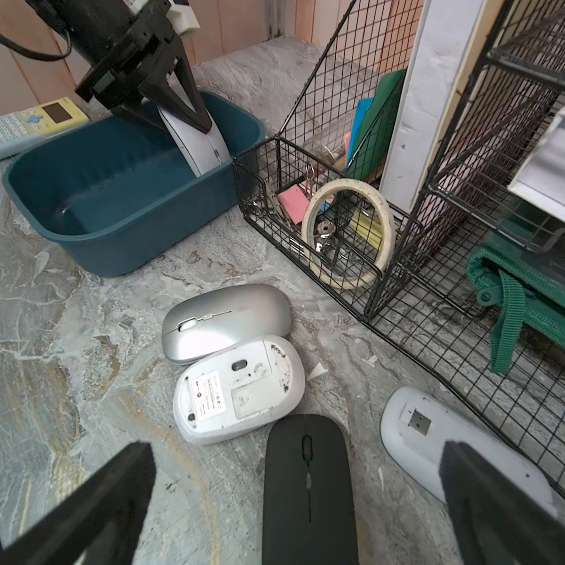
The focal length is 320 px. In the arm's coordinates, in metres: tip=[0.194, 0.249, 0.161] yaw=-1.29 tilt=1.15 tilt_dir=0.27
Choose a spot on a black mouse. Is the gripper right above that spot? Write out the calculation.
Black mouse: at (310, 512)
Spot straight below the gripper: (298, 508)
Error right in the image ≈ 0.007 m
Error up in the image ≈ -0.002 m
Image right, in the arm's axes = (cos(yaw), sin(yaw)) = (cos(-1.29), sin(-1.29)) = (0.277, -0.961)
Image up, in the arm's axes = (-sin(yaw), cos(yaw)) = (0.961, 0.277)
Move = error right * image right + error up * image up = 0.007 * (0.277, -0.961) + (-0.002) * (0.961, 0.277) = (0.000, -0.007) m
New position = tip + move = (0.194, 0.249) + (0.000, -0.007) = (0.194, 0.242) m
Distance to move = sqrt(0.000^2 + (-0.007)^2) = 0.007 m
Lined up (within 0.02 m)? 0.007 < 0.02, so yes
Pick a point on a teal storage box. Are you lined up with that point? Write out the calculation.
Teal storage box: at (106, 189)
Spot straight below the gripper: (298, 508)
Error right in the image ≈ -0.237 m
Error up in the image ≈ 0.298 m
Image right, in the arm's axes = (cos(yaw), sin(yaw)) = (cos(-1.29), sin(-1.29)) = (0.277, -0.961)
Image up, in the arm's axes = (-sin(yaw), cos(yaw)) = (0.961, 0.277)
Move = error right * image right + error up * image up = -0.237 * (0.277, -0.961) + 0.298 * (0.961, 0.277) = (0.221, 0.310) m
New position = tip + move = (0.194, 0.249) + (0.221, 0.310) = (0.415, 0.559) m
Distance to move = sqrt(0.221^2 + 0.310^2) = 0.381 m
Lined up (within 0.02 m)? 0.381 >= 0.02, so no
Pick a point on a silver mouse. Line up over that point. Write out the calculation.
Silver mouse: at (234, 314)
Spot straight below the gripper: (298, 508)
Error right in the image ≈ -0.057 m
Error up in the image ≈ 0.129 m
Image right, in the arm's axes = (cos(yaw), sin(yaw)) = (cos(-1.29), sin(-1.29)) = (0.277, -0.961)
Image up, in the arm's axes = (-sin(yaw), cos(yaw)) = (0.961, 0.277)
Move = error right * image right + error up * image up = -0.057 * (0.277, -0.961) + 0.129 * (0.961, 0.277) = (0.108, 0.091) m
New position = tip + move = (0.194, 0.249) + (0.108, 0.091) = (0.302, 0.340) m
Distance to move = sqrt(0.108^2 + 0.091^2) = 0.141 m
Lined up to begin with (within 0.02 m)? 0.141 >= 0.02, so no
